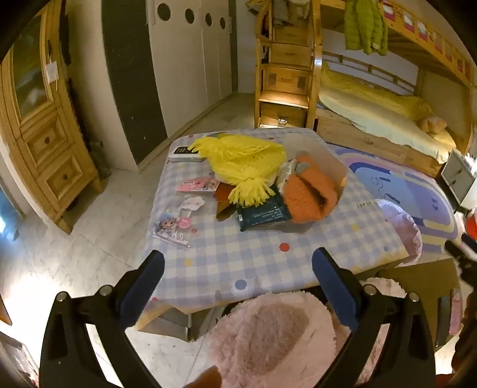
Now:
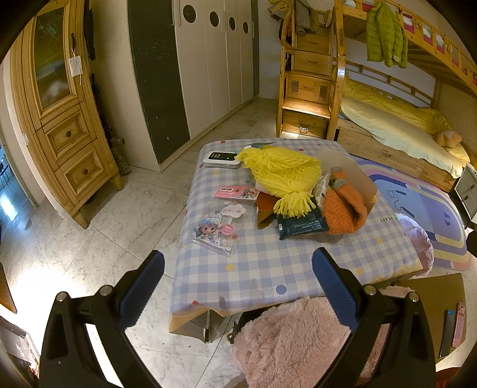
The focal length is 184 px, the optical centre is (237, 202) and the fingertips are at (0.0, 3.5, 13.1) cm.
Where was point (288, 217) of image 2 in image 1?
[246, 207]
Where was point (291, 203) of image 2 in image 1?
[245, 191]
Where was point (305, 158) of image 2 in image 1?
[265, 143]
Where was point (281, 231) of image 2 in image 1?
[241, 222]
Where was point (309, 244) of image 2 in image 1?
[273, 235]
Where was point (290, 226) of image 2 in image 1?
[250, 216]
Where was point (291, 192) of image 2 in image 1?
[245, 180]
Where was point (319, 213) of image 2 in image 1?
[281, 201]
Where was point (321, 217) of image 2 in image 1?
[283, 205]
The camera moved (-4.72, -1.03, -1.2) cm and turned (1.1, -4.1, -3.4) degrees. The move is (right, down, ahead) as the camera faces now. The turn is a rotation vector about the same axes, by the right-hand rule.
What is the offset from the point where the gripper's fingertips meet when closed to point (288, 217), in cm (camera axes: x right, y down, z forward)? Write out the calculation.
Same point in image 1: (246, 207)
Lens distortion: small
With the camera's turn undone = (246, 207) rotated by (-1.1, 4.1, 3.4) degrees = (259, 211)
Disparity in x = 259 - 288 = -29 px
Pixels from centre = 259 - 237 = 22 px
Depth = (focal length × move right - pixels from centre × move ahead) / disparity = (184 × (-4.72) - 22 × (-1.2)) / (-29) = (-868.48 - (-26.4)) / (-29) = -842.08 / (-29) = 29.0 cm
Right of the camera ≈ 8.2 cm
Down from the camera ≈ 2.5 cm
From the fingertips = (right, down, depth) - fingertips = (8.2, 2.5, 29.0) - (0.0, 3.5, 13.1) = (8.2, -1.0, 15.9) cm
Between the fingers? no
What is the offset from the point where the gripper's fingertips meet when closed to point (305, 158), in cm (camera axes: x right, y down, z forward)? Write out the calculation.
Same point in image 1: (265, 143)
Lens distortion: too large to triangulate
Estimated depth ≈ 32.0 cm
Right of the camera ≈ 12.7 cm
Down from the camera ≈ -8.3 cm
From the fingertips = (right, down, depth) - fingertips = (12.7, -8.3, 32.0) - (0.0, 3.5, 13.1) = (12.7, -11.8, 18.9) cm
Between the fingers? no
